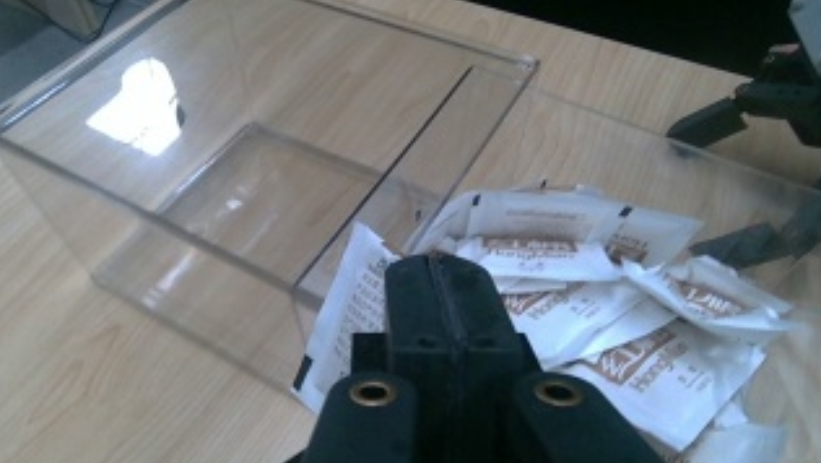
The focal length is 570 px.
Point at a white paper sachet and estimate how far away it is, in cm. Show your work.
Pixel: (697, 287)
Endpoints: (656, 268), (784, 332)
Span in the image = √((784 - 656)² + (332 - 268)²) = 143 px
Physical span ≈ 5.8 cm
Depth = focal length · physical span / span in the image = 570 · 5.8 / 143 = 23.1 cm
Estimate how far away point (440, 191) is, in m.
0.23
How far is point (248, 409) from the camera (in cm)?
27.3
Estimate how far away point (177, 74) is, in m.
0.31
